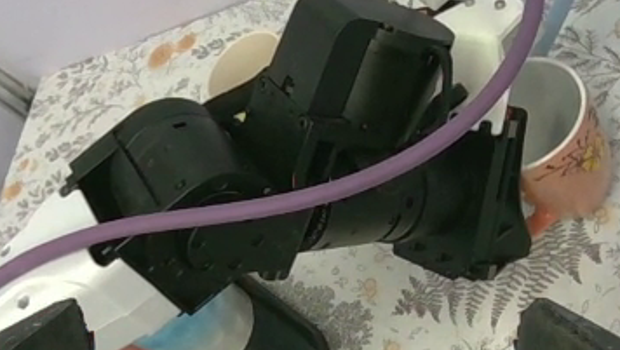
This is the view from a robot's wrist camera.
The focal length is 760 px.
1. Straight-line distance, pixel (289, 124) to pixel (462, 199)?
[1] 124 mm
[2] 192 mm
[1]
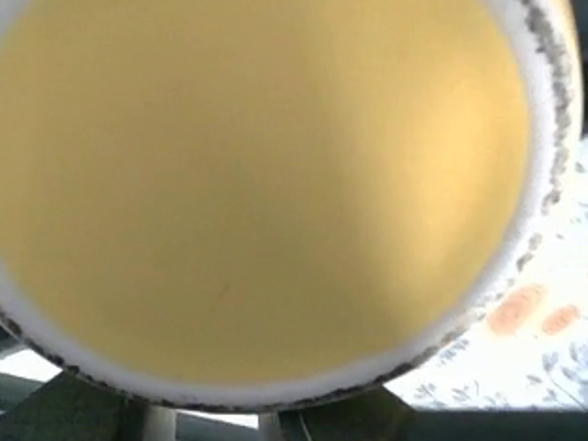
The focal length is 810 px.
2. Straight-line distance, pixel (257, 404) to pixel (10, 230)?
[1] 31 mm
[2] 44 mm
[1]
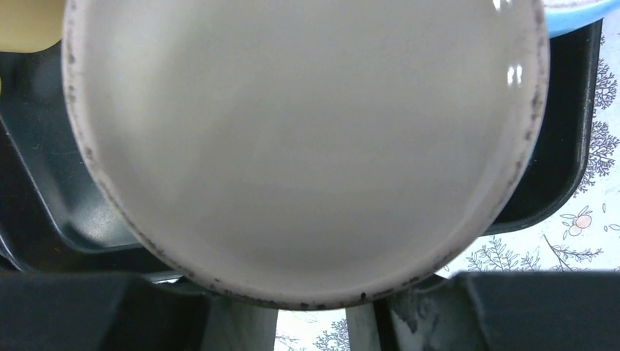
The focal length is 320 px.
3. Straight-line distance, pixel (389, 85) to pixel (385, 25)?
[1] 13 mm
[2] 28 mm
[1]
